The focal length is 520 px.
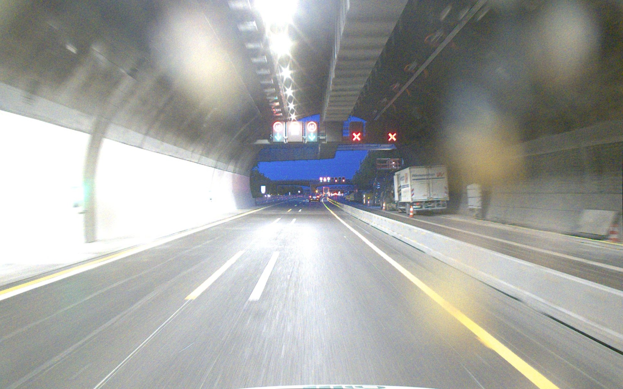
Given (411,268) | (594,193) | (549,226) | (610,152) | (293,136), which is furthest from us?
(293,136)

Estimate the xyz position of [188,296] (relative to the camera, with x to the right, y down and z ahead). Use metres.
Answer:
(-1.90, 1.48, 7.75)

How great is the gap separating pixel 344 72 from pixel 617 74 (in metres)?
10.3

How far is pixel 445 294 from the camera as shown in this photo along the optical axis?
315 inches

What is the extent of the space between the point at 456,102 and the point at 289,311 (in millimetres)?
23018

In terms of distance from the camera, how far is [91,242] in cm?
1503

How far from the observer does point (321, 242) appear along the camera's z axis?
1618 centimetres

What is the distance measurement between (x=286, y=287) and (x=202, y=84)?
14.2m

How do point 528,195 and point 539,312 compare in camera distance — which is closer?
point 539,312

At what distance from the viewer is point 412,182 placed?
35.2 meters

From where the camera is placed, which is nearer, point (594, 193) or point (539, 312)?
point (539, 312)

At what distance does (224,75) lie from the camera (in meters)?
21.9

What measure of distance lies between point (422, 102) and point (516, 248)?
18516 millimetres

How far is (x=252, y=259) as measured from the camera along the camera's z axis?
12.1m

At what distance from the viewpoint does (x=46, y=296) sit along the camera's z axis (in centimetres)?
772

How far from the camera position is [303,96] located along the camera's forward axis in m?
36.0

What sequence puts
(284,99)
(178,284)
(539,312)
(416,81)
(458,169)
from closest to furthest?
(539,312)
(178,284)
(416,81)
(284,99)
(458,169)

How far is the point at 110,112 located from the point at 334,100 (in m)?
15.4

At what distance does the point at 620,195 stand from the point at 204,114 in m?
17.5

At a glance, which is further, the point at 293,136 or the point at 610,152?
the point at 293,136

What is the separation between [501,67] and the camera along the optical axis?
20.5m

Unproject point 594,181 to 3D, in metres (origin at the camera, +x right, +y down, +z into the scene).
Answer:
(10.23, -0.35, 19.29)

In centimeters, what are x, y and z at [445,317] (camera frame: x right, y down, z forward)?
(163, 153, 664)
